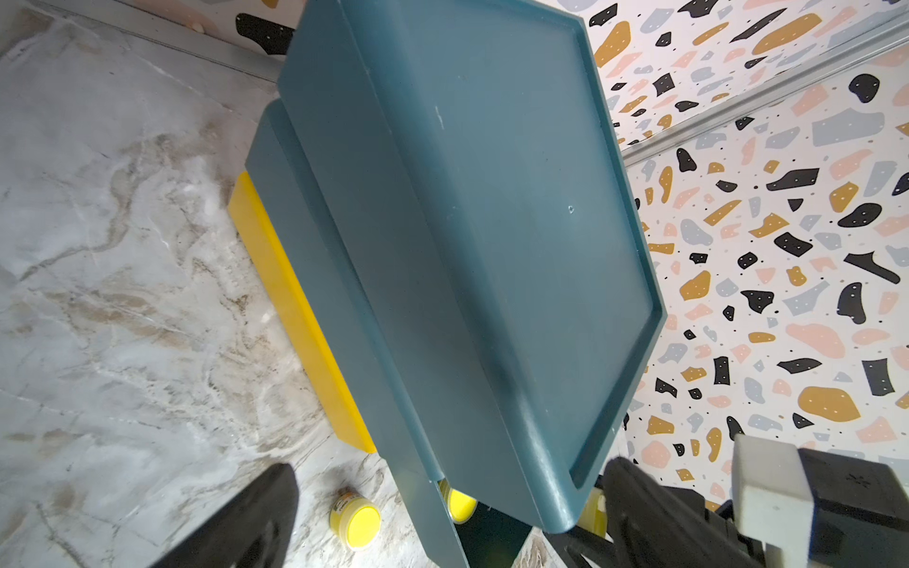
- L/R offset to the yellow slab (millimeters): left: 74
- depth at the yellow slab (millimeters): 242
